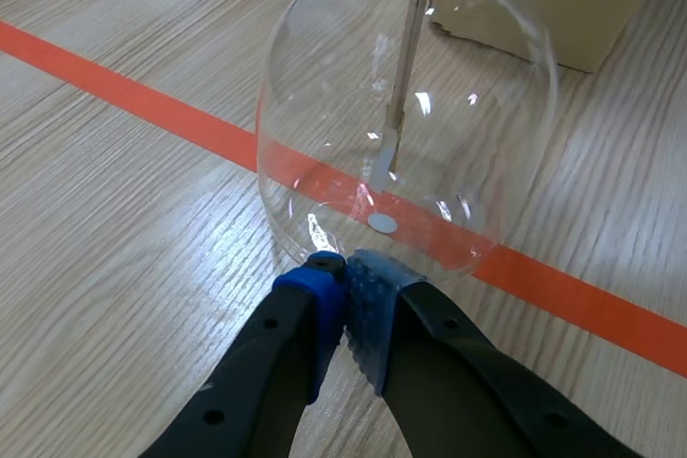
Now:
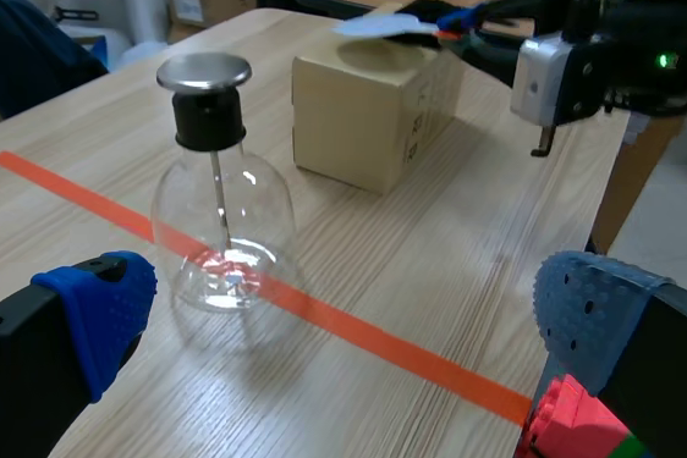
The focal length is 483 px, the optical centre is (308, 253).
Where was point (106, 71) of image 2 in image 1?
out of view
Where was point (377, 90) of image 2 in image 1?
out of view
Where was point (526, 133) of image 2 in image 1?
out of view
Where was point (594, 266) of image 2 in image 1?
on the gripper
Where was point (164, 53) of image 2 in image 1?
out of view
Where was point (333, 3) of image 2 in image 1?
out of view
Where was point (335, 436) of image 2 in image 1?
out of view
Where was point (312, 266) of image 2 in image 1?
[512, 200]
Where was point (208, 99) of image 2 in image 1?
out of view
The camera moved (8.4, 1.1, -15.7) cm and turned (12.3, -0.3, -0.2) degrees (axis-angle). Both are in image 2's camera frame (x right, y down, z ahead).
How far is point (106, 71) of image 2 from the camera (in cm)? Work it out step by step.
Match in image 1: out of view, so can't triangulate
Depth ≈ 74.2 cm
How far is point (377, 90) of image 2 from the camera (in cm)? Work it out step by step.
Match in image 1: out of view, so can't triangulate
Depth ≈ 36.1 cm
